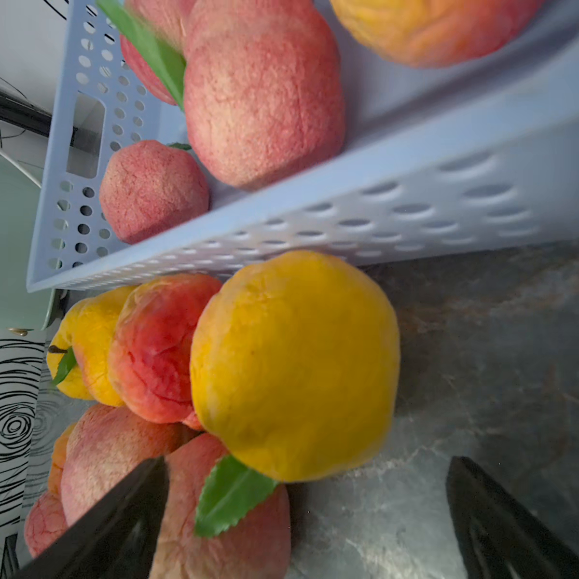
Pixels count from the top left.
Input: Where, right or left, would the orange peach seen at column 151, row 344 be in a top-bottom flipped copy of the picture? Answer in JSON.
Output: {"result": "left"}
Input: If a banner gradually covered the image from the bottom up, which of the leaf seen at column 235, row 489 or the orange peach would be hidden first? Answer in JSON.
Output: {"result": "the leaf"}
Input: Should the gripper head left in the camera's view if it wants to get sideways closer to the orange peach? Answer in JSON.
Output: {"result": "yes"}
